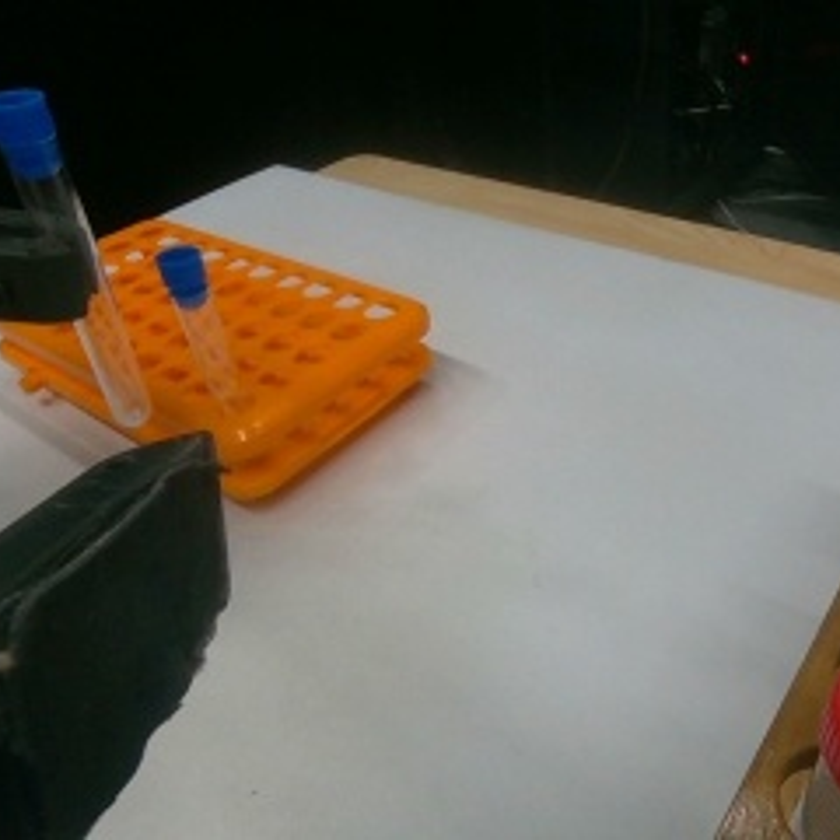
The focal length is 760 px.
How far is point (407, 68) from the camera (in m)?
1.639
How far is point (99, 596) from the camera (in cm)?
6.5
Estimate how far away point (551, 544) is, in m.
0.307
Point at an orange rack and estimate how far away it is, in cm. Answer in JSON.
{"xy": [323, 330], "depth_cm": 36.3}
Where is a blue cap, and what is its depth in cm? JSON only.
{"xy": [15, 110], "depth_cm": 20.0}
